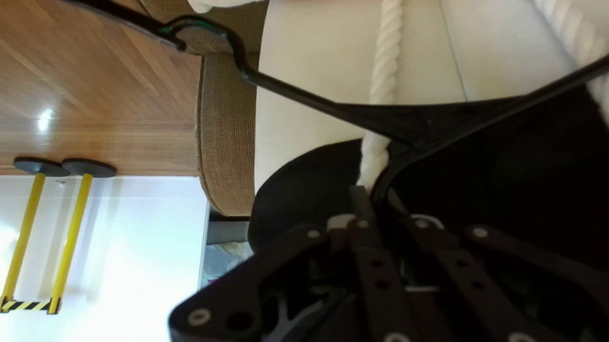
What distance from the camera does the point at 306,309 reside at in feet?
0.384

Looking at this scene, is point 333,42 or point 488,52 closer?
point 488,52

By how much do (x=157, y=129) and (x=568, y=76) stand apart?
7.035 feet

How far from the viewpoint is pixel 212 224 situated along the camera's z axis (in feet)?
12.872

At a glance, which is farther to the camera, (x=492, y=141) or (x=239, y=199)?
(x=239, y=199)

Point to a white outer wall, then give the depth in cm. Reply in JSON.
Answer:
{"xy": [311, 54], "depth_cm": 26.5}

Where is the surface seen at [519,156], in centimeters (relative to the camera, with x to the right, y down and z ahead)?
(10.4, -0.8, 17.1)

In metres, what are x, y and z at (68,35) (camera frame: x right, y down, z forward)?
(-0.882, -0.508, 1.295)

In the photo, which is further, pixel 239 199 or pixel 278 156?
pixel 239 199

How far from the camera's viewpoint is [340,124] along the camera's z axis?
0.221 m

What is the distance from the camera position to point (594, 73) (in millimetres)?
151

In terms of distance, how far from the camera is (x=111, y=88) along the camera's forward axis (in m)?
1.630

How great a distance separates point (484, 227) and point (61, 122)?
2.346m

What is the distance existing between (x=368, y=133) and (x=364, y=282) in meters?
0.110

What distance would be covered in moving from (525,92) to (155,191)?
9.626ft

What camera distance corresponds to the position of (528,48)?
19.0 centimetres

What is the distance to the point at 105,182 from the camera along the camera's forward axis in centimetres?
278.9

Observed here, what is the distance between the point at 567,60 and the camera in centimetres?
17.4

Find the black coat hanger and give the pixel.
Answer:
(421,142)

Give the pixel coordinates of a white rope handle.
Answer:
(384, 61)
